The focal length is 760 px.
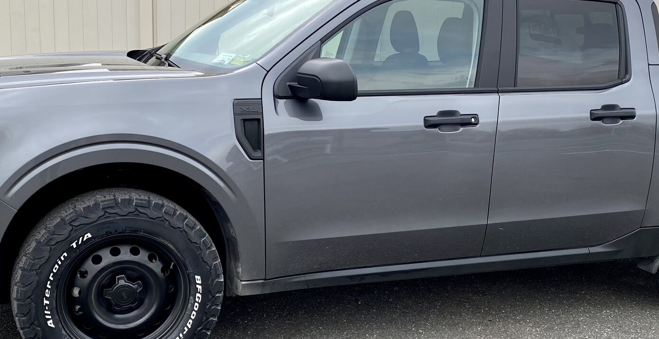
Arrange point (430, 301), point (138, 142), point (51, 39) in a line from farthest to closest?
1. point (51, 39)
2. point (430, 301)
3. point (138, 142)

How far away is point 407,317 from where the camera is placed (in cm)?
407

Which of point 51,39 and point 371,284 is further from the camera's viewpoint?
point 51,39

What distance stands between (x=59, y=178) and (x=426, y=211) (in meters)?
1.58

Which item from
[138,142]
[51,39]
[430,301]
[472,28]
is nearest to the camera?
[138,142]

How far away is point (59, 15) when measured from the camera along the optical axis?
28.6 feet

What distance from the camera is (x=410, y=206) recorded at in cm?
347

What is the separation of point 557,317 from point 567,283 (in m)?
0.60

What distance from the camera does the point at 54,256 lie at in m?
3.03

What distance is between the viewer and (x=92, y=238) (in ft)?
10.1

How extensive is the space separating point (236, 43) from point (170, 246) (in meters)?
1.09

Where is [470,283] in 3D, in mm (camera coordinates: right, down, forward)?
(858, 688, 4617)

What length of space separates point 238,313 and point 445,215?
1257 millimetres

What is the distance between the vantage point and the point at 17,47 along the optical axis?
8783 mm

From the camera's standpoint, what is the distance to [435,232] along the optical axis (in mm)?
3570

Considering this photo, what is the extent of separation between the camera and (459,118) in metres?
3.47

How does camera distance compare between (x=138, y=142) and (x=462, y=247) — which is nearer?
(x=138, y=142)

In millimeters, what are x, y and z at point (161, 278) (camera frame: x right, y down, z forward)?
(-688, 449, 3221)

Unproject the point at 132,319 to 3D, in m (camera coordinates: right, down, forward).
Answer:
(-0.81, 0.62, 3.23)

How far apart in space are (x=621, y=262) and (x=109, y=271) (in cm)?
352

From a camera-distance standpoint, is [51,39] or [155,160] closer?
[155,160]

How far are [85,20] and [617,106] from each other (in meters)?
6.65

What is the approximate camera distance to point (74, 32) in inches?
345
